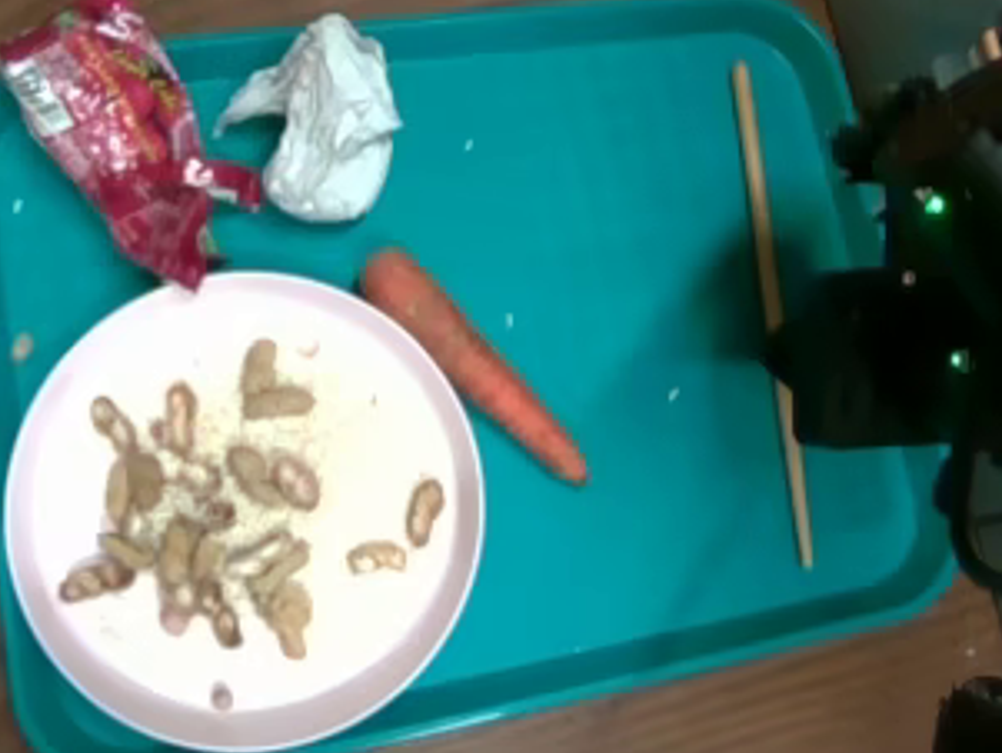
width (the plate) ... 0.189 metres
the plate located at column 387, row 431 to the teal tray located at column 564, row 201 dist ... 0.137 metres
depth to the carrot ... 0.448 metres
